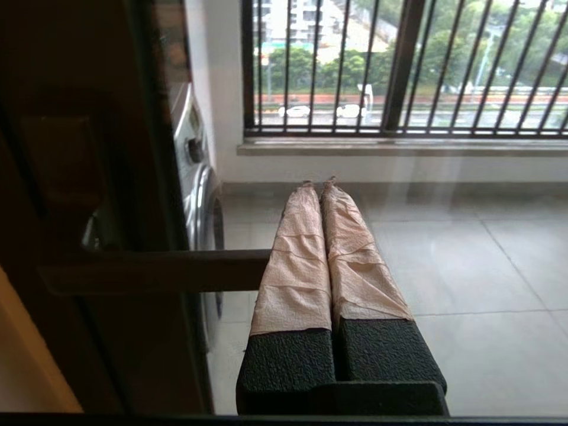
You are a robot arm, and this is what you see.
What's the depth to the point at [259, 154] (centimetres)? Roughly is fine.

199

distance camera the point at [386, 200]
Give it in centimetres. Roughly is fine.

212

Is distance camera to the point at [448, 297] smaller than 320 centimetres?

Yes.

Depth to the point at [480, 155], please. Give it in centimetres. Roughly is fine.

207

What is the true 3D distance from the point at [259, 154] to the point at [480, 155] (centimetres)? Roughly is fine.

119

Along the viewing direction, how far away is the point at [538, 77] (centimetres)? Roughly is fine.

202

